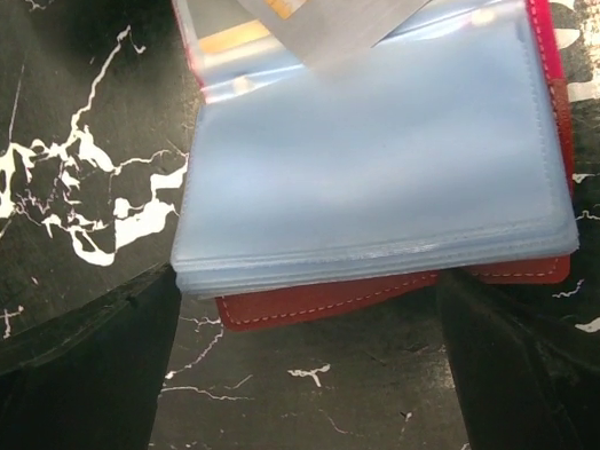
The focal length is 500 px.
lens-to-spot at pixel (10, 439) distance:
6.9cm
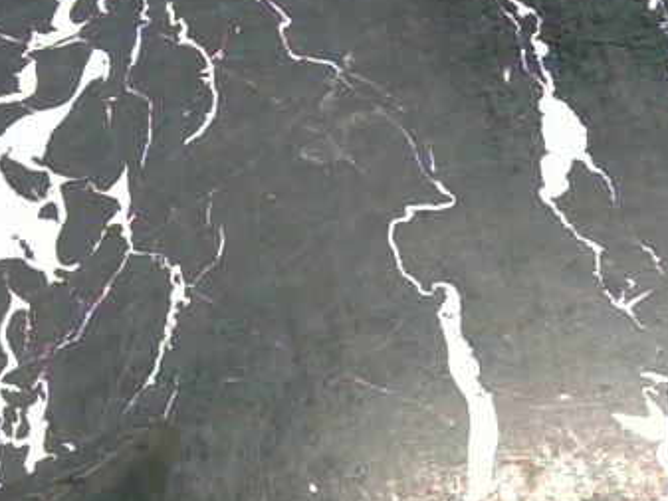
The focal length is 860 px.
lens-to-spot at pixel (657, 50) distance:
21.3cm
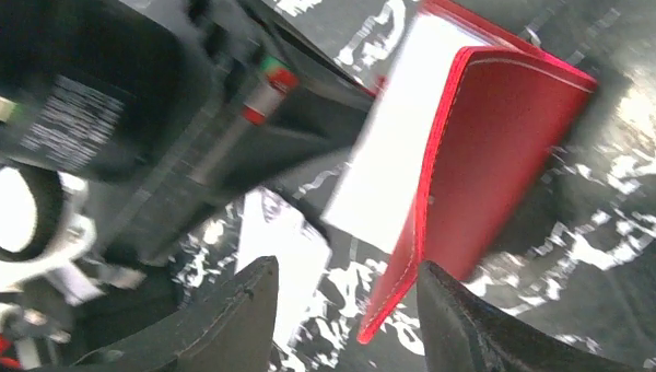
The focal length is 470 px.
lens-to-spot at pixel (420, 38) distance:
16.4cm
